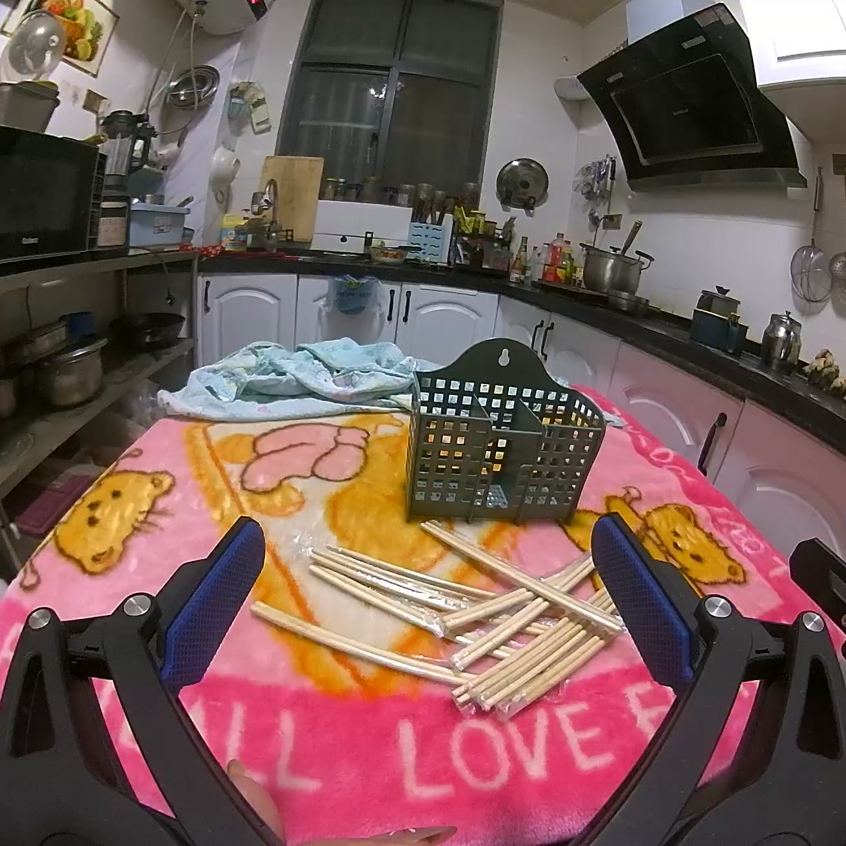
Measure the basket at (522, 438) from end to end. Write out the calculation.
Real size ≈ 17.4 cm
Opposite edges: (502, 518), (510, 339)
Size in pixels = √((510 − 502)² + (518 − 339)²) = 179 px
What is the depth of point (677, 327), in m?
1.08
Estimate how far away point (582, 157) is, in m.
1.80
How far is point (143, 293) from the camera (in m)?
1.31
